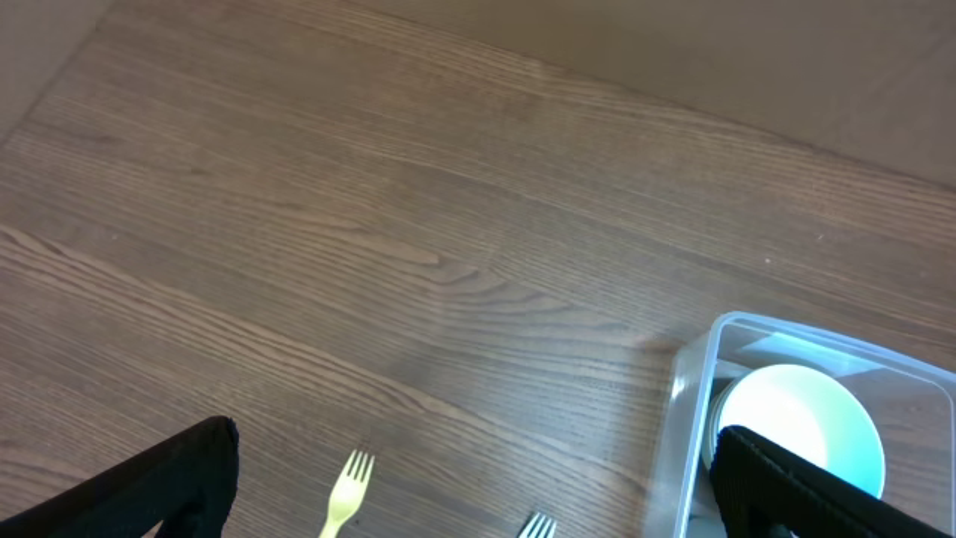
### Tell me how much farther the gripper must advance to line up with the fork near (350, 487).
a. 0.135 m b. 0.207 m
b

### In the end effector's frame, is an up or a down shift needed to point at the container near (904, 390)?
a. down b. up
a

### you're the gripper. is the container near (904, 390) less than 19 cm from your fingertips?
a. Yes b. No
b

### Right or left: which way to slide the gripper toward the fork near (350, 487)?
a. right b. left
b

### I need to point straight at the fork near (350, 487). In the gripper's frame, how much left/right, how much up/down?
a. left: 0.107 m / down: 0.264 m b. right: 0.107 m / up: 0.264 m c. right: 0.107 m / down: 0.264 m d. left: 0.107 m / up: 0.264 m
a

